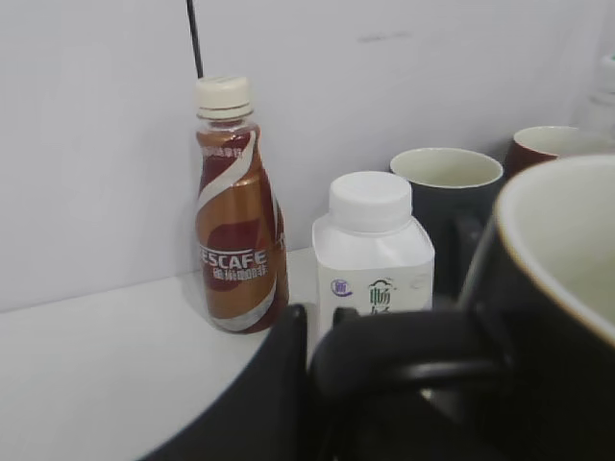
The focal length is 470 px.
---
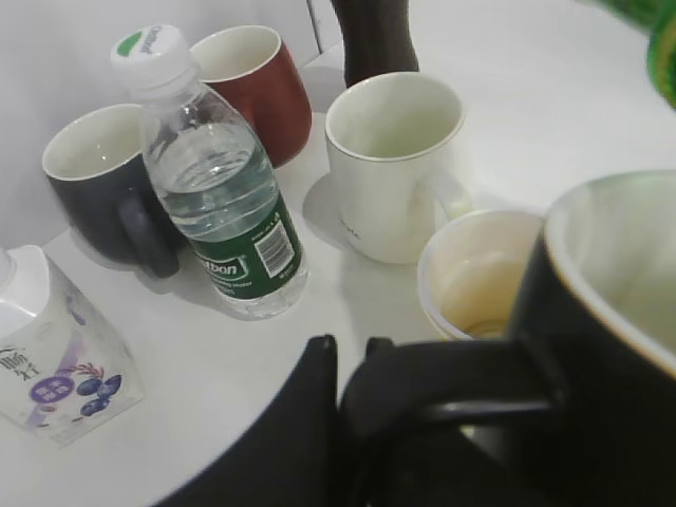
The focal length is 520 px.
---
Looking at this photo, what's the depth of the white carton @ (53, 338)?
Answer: Roughly 244 mm.
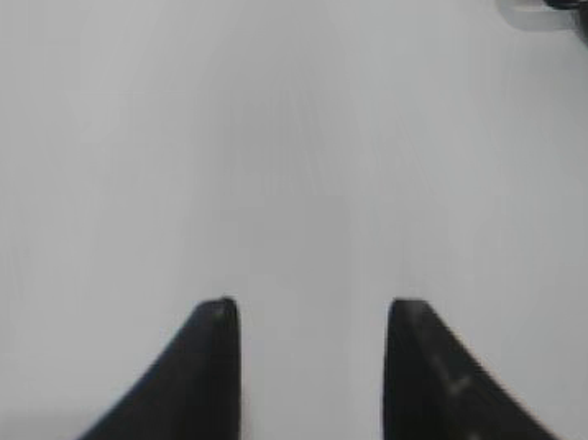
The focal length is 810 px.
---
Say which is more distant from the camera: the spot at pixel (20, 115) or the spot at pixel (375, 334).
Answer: The spot at pixel (20, 115) is farther.
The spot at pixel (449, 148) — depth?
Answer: That's 370 mm.
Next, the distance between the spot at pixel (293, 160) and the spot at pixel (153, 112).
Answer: Best guess: 75 mm.
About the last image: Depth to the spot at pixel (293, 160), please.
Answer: It's roughly 369 mm from the lens.
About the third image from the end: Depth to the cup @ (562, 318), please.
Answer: 69 mm from the camera.
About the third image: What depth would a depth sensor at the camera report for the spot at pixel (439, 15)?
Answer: 425 mm from the camera.
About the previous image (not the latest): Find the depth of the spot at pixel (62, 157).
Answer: Around 344 mm.
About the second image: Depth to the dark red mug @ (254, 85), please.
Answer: Close to 362 mm.
